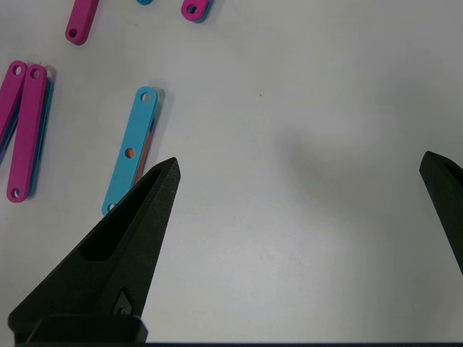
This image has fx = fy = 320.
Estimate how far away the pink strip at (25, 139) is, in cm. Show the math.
Actual size ~ 12.8 cm
Opposite edges: (16, 202), (38, 64)
Size in the image = sqrt((38 - 16)**2 + (202 - 64)**2) = 140 px
Distance from the camera = focal length * actual size / size in the image = 320 * 12.8 / 140 = 29.3 cm
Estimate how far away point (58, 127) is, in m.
0.295
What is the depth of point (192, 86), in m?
0.278
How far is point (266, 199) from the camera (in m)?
0.260
